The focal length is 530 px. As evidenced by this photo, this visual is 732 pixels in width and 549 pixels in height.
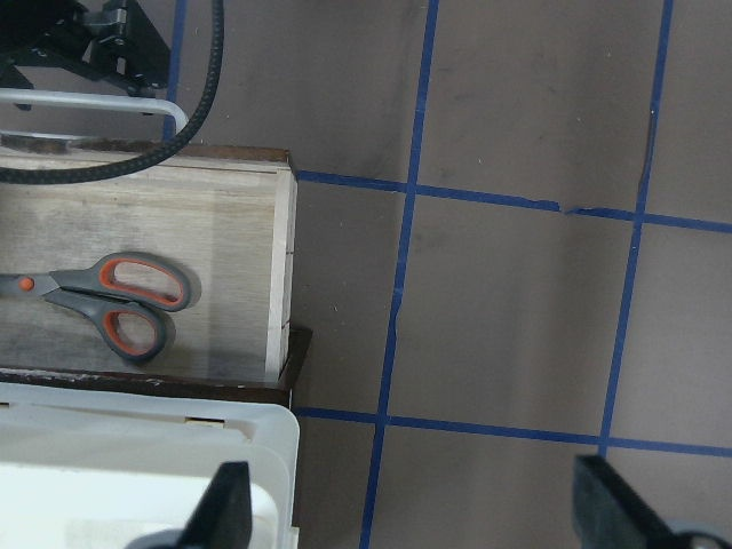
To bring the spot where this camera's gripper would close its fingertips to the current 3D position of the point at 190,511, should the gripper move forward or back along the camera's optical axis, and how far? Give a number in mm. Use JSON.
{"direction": "forward", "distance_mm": 69}

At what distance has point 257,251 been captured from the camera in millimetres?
416

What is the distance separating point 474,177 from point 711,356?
318mm

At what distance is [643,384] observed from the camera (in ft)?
1.837

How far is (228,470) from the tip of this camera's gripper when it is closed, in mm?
54

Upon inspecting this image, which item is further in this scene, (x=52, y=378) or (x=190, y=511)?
(x=52, y=378)

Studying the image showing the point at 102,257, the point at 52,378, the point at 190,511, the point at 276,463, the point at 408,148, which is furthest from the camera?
the point at 408,148

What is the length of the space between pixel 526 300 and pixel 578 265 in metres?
0.064

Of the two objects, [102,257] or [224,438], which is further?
[102,257]

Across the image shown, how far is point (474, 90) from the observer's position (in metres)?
0.528

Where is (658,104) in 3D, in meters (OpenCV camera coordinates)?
(0.296, -0.175, 0.538)

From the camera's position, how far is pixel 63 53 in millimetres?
318

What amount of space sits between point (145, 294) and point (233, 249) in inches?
2.93

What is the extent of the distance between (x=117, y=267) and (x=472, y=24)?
39.9cm

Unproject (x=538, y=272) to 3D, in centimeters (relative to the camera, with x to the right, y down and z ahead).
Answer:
(17.5, -0.4, 54.5)

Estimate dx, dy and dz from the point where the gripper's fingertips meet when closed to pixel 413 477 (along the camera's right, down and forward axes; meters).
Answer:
(0.036, 0.153, 0.395)

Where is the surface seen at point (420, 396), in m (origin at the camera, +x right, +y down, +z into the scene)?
(0.055, 0.124, 0.549)

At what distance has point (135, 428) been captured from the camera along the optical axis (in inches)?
10.80

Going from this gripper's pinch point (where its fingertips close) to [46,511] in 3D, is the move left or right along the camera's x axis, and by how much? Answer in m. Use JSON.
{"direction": "left", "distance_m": 0.152}

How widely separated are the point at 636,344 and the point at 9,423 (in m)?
0.546

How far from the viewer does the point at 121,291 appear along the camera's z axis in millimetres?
405

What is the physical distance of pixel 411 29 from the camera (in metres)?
0.521

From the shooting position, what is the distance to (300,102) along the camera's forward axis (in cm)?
52.2

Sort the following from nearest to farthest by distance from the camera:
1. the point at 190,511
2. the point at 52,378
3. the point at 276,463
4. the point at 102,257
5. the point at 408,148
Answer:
1. the point at 190,511
2. the point at 276,463
3. the point at 52,378
4. the point at 102,257
5. the point at 408,148

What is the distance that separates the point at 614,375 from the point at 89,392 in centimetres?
49.1

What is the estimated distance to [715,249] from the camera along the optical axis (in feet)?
1.812

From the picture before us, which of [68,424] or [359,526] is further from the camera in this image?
[359,526]
